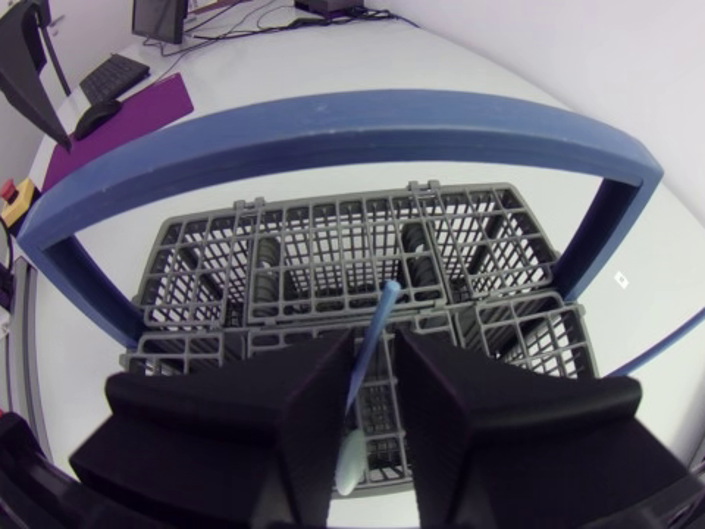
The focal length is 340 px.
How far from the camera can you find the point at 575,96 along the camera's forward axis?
17.26 inches

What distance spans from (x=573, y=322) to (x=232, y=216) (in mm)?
188

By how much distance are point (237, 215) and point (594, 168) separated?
0.17 meters

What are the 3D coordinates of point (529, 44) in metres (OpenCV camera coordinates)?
(0.323, -0.409, 0.457)

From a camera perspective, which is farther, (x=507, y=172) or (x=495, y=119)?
(x=507, y=172)

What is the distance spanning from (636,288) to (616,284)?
3.1cm

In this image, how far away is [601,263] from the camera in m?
0.12

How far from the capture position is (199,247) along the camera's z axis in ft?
0.56

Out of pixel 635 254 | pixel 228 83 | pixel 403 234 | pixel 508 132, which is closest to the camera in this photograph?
pixel 508 132

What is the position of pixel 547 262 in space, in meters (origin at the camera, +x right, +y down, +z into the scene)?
(0.100, 0.000, 0.152)

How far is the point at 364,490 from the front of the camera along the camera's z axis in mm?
104

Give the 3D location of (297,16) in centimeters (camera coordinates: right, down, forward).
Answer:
(-17.4, -70.2, 75.5)

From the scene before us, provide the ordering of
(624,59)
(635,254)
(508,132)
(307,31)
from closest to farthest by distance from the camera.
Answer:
(508,132) → (635,254) → (624,59) → (307,31)

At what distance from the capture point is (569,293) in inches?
5.35

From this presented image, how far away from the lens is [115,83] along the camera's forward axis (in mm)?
585

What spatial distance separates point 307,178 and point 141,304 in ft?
0.84

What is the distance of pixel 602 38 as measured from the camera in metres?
0.33

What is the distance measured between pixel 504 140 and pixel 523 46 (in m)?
0.63

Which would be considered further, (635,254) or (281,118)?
(635,254)

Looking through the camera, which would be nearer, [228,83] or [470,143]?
[470,143]

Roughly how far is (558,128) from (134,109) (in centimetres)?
72.1

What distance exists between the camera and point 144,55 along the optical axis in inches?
29.50

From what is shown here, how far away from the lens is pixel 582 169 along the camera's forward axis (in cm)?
6.9
